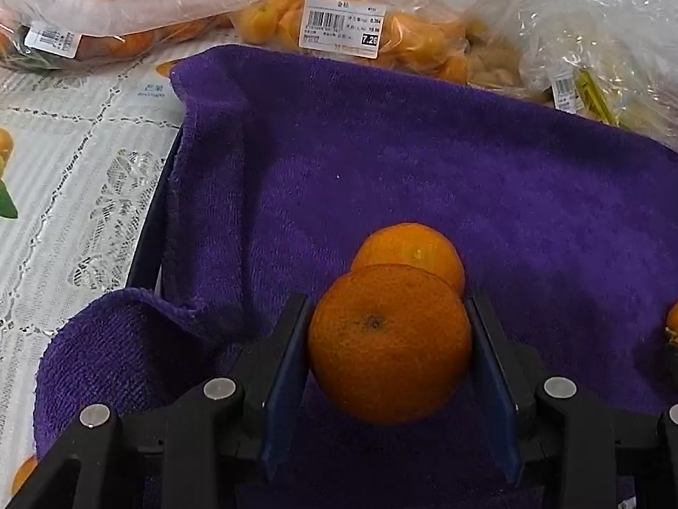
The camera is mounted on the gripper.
Compute the depth of the purple towel @ (465, 172) in camera coordinates.
(A) 48.6 cm
(B) 23.3 cm
(B)

Before the grasp: does the large orange tangerine @ (387, 341) fit within a 8 cm grip aperture?
(A) No
(B) Yes
(B)

Camera distance of the large orange tangerine @ (387, 341)?
(A) 5.9 cm
(B) 3.8 cm
(C) 9.2 cm
(C)

